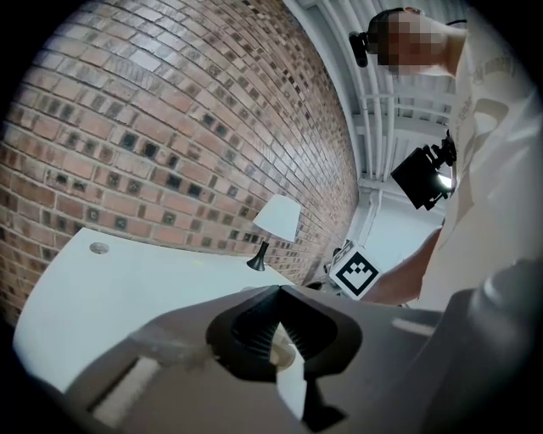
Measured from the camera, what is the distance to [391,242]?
2.08 meters

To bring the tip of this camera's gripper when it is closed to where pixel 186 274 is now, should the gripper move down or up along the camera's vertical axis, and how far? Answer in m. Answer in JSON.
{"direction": "down", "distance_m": 0.111}

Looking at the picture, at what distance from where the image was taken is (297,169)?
2.528 feet

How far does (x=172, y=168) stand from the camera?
33.2 centimetres

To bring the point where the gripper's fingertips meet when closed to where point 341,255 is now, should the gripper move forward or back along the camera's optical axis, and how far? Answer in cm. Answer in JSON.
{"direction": "forward", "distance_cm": 9.4}

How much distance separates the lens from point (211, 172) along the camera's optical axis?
1.407 ft

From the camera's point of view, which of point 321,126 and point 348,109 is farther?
point 348,109

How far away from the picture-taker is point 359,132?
1.45 metres

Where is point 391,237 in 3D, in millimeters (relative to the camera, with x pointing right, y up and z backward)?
(2442, -398, -2101)

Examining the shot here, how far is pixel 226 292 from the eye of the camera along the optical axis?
0.34 meters

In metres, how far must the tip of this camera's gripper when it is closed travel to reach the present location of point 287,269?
1.09

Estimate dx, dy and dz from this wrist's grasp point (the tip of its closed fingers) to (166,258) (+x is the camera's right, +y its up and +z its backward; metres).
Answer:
(-0.347, -0.074, -0.216)

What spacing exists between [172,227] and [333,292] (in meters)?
0.51

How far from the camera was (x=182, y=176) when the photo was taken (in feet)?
1.19

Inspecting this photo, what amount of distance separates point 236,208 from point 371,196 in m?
2.92

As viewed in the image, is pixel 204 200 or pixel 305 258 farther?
pixel 305 258

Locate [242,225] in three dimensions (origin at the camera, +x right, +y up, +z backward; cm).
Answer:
(-15.4, -3.5, -60.6)

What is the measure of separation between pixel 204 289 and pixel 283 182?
2.077ft

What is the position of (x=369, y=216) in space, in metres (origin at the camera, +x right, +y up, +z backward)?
(2.088, 0.047, -2.431)

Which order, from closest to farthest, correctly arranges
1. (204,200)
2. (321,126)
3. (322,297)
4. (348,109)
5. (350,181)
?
(322,297) < (204,200) < (321,126) < (348,109) < (350,181)

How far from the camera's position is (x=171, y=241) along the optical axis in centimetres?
39.3

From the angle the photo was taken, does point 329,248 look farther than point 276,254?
Yes

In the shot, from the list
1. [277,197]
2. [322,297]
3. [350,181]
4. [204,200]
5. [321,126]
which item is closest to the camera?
[322,297]

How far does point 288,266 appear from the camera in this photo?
3.641 ft

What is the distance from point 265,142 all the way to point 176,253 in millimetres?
590

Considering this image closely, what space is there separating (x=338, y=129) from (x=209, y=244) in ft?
4.70

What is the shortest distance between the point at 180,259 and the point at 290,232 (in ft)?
1.45
